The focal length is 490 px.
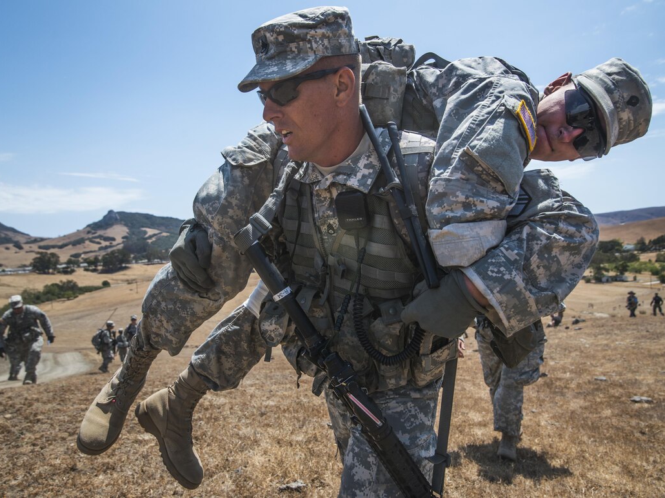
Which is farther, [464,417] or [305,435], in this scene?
[464,417]

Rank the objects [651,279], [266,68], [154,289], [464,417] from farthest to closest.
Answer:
[651,279] > [464,417] > [154,289] > [266,68]

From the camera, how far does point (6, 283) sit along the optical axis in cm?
5584

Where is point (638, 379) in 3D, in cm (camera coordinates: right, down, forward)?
(603, 258, 964)

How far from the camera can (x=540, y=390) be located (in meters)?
9.02

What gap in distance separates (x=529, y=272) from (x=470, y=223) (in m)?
0.30

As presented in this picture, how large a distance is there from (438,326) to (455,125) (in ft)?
2.80

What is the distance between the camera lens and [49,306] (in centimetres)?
4467

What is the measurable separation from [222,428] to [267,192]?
3490 mm

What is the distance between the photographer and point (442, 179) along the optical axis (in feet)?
6.20

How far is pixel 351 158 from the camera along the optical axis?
2.46 metres

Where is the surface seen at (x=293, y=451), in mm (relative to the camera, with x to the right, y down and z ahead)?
(-380, 1963, 4774)

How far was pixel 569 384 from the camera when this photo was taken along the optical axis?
9447mm

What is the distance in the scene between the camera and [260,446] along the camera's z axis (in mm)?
4867

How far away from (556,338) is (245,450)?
54.2 ft

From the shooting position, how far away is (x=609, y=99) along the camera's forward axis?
79.7 inches

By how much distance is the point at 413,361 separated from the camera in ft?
7.57

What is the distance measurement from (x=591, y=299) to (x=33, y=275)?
62315 millimetres

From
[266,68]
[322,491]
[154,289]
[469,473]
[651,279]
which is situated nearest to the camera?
[266,68]

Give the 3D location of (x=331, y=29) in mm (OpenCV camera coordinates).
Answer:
(-6, -1033, 2316)

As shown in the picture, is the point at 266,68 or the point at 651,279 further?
the point at 651,279

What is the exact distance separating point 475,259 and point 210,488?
10.2ft

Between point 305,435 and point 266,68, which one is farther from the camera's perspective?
point 305,435
